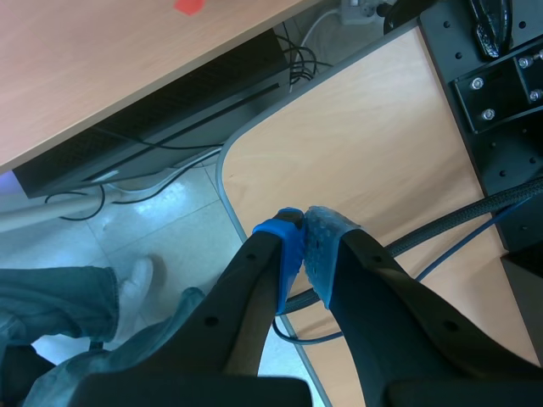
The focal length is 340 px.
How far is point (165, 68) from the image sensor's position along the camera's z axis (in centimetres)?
34.5

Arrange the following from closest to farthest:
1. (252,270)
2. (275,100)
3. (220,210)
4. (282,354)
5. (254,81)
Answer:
(252,270), (254,81), (275,100), (220,210), (282,354)

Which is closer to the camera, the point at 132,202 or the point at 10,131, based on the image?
the point at 10,131

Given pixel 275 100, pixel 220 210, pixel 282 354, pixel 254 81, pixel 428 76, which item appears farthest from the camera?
pixel 282 354

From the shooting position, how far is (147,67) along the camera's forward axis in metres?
0.346

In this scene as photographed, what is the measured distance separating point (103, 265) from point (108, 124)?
32.47 inches

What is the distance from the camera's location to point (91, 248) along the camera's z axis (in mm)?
1156

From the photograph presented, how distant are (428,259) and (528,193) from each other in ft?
0.351

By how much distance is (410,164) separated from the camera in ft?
1.093

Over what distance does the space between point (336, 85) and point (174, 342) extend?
1.020ft

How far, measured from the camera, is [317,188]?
1.119ft

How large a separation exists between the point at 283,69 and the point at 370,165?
260 mm

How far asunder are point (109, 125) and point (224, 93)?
0.180m

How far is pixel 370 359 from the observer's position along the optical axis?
0.283ft

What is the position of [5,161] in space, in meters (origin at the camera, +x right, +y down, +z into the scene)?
(-0.301, -0.055, 0.369)

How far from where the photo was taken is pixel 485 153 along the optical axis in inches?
12.62

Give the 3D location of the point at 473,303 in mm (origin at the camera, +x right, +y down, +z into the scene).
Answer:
(214, 100, 355)

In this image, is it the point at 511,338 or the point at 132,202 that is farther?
the point at 132,202

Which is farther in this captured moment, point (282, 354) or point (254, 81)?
point (282, 354)

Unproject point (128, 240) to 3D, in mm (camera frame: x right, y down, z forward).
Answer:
(-503, 104, 1147)

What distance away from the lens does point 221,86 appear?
1.643 feet

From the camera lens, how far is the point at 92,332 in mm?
957

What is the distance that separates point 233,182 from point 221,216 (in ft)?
2.608
